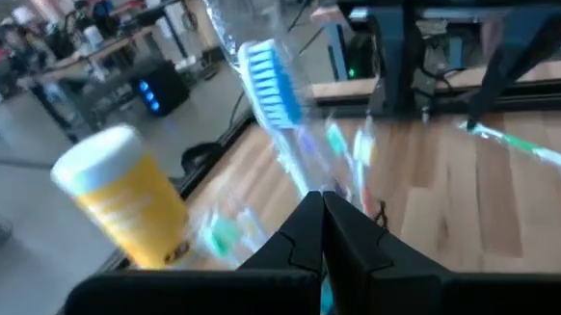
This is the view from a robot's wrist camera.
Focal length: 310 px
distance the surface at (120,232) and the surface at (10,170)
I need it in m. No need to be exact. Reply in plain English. I get 4.14 m.
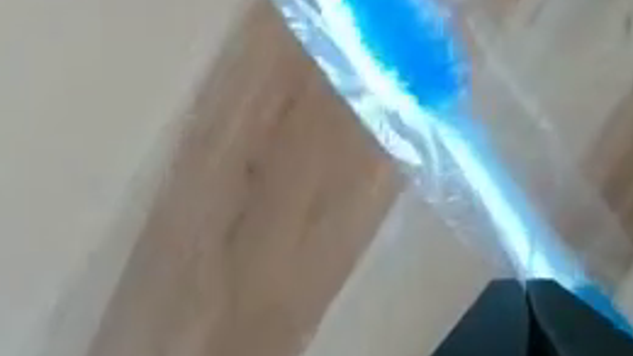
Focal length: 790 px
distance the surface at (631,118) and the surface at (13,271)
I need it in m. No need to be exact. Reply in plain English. I get 0.12 m.
